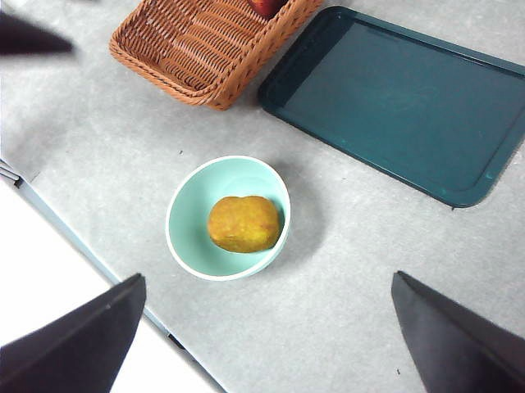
Looking at the image, the fruit located at 243,224 is positioned relative to the basket located at 201,49 in this vertical direction: down.
Sliding the basket located at 201,49 over to the bowl located at 232,175 would move it in the image in this vertical direction: down.
